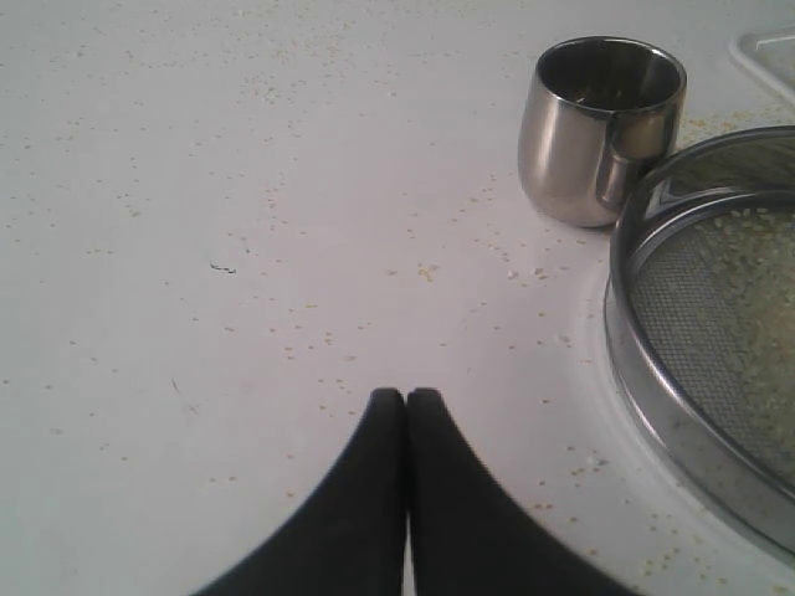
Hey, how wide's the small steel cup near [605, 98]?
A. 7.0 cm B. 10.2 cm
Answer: A.
